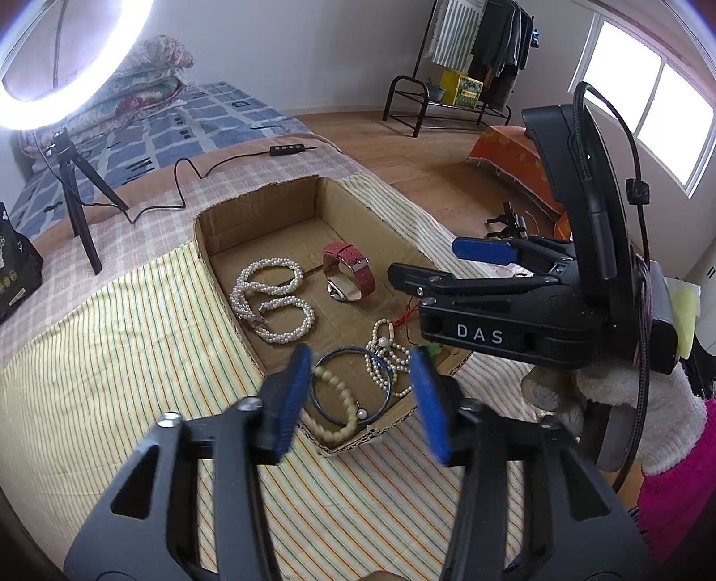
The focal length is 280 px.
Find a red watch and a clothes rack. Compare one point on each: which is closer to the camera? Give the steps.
Red watch: pixel (347, 289), depth ~ 28.1 cm
Clothes rack: pixel (421, 101), depth ~ 144.1 cm
Comparison: 28.1 < 144.1
Closer to the camera: red watch
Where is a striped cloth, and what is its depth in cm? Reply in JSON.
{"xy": [152, 343], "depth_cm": 21.0}
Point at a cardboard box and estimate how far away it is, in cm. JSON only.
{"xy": [291, 218], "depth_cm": 33.2}
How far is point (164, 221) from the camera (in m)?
0.316
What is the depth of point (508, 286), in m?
0.114
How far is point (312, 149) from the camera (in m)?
0.494
